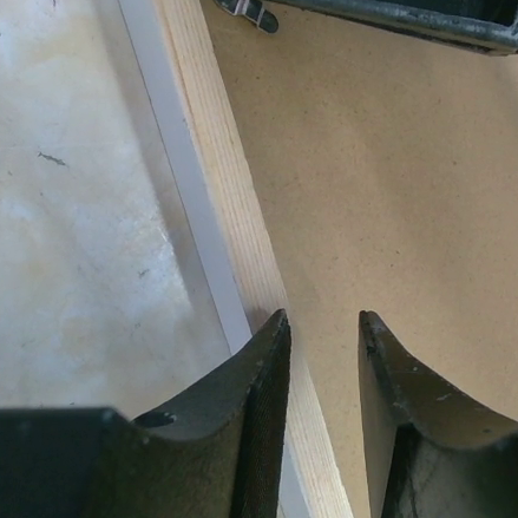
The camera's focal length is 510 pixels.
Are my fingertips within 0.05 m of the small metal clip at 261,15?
No
